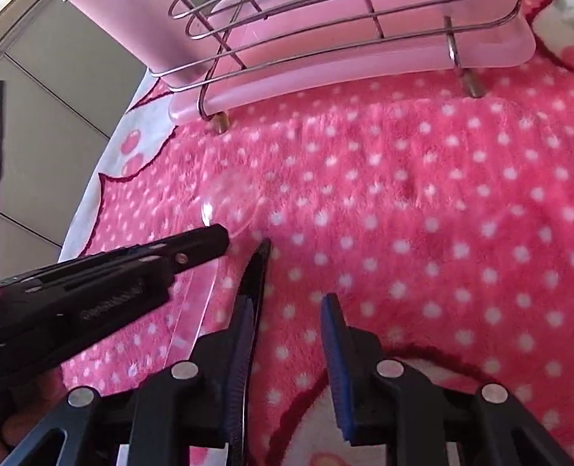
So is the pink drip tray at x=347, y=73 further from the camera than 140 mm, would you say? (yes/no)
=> Yes.
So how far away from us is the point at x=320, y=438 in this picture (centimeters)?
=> 13.7
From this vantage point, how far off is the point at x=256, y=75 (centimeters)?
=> 21.3
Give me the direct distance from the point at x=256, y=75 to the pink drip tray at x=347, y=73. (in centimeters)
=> 6.4
